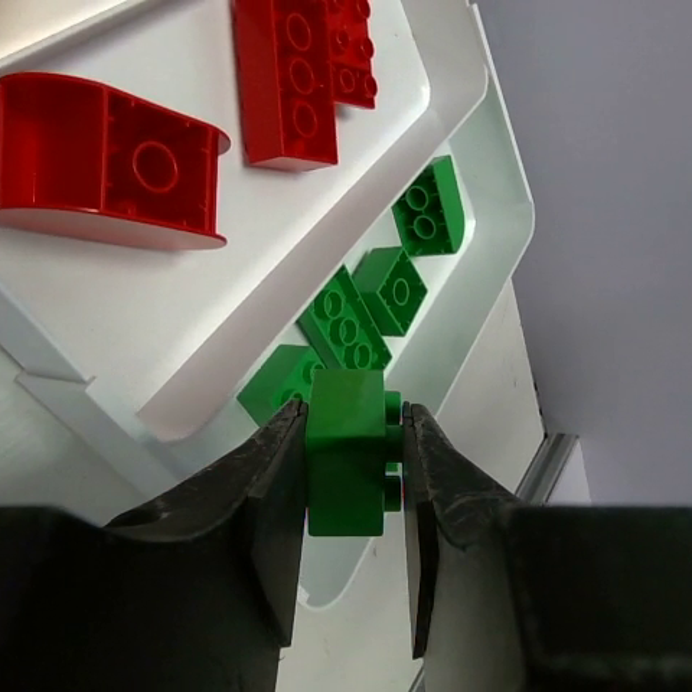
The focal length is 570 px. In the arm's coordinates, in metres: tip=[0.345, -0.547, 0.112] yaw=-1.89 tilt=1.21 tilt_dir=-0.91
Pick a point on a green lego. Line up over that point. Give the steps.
Green lego: pixel (349, 464)
Where the gripper would land: (218, 404)
Gap right in the image ≈ -0.012 m, ignoring height (the point only appears right of the landing spot because of the viewpoint)
Gap up in the image ≈ -0.010 m
Image right, in the arm's axes = (cos(yaw), sin(yaw)) = (cos(-1.89), sin(-1.89)) = (-0.314, -0.949)
Image up, in the arm's axes = (-sin(yaw), cos(yaw)) = (0.949, -0.314)
Move = gap right × image right + gap up × image up = -0.012 × (-0.314, -0.949) + (-0.010) × (0.949, -0.314) = (-0.006, 0.015) m
New position = tip + move = (0.345, -0.547) + (-0.006, 0.015) = (0.339, -0.532) m
Distance to move = √((-0.006)² + 0.015²) = 0.016 m
Lined up already (within 0.02 m)? 0.016 < 0.02, so yes
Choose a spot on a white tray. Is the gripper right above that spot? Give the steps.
White tray: pixel (467, 87)
Where the gripper would land: (218, 404)
Gap right in the image ≈ 0.161 m
Gap up in the image ≈ 0.163 m
Image right, in the arm's axes = (cos(yaw), sin(yaw)) = (cos(-1.89), sin(-1.89)) = (-0.314, -0.949)
Image up, in the arm's axes = (-sin(yaw), cos(yaw)) = (0.949, -0.314)
Move = gap right × image right + gap up × image up = 0.161 × (-0.314, -0.949) + 0.163 × (0.949, -0.314) = (0.104, -0.204) m
New position = tip + move = (0.345, -0.547) + (0.104, -0.204) = (0.449, -0.751) m
Distance to move = √(0.104² + (-0.204)²) = 0.229 m
Lined up (within 0.02 m)? 0.229 ≥ 0.02, so no
